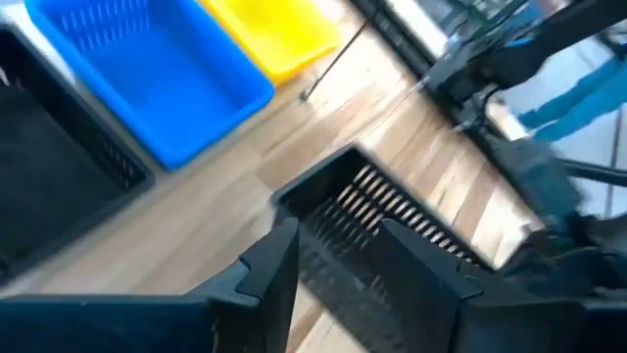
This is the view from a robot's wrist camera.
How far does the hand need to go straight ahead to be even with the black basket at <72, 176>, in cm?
The black basket at <72, 176> is 16.5 cm ahead.
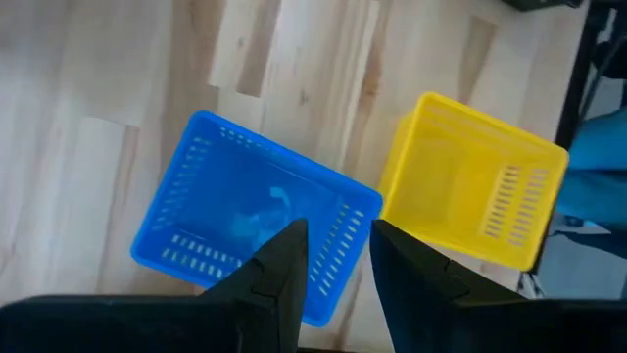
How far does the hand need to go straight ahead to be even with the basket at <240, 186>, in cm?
The basket at <240, 186> is 16.4 cm ahead.
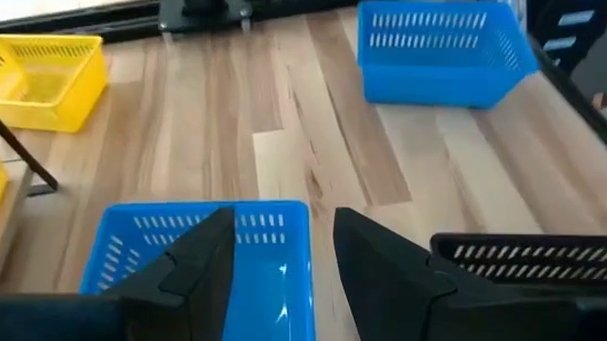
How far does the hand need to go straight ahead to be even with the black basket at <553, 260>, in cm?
The black basket at <553, 260> is 10.8 cm ahead.
